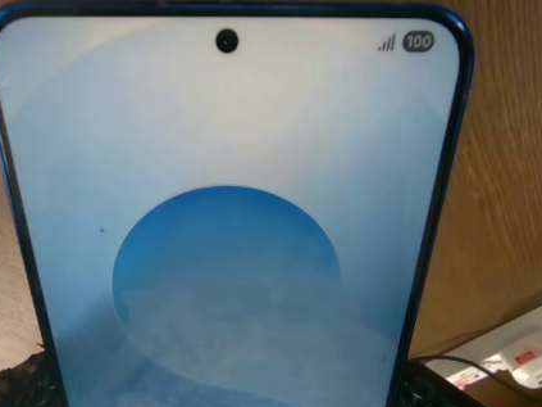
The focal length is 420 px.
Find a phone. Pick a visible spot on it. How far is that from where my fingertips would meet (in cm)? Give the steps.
Where the fingertips would meet: at (233, 379), depth ≈ 9.5 cm
Phone: at (227, 134), depth ≈ 6.7 cm
Ahead = object depth - fingertip depth = 6.7 - 9.5 = -2.8 cm
Right of the fingertips ≈ -0.1 cm
Down from the fingertips ≈ -4.9 cm
Straight-line distance = √(ahead² + right² + down²) = √((-2.8)² + (-0.1)² + (-4.9)²) = 5.6 cm
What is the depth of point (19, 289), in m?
0.27
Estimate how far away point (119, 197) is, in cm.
7.1
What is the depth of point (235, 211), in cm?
7.3
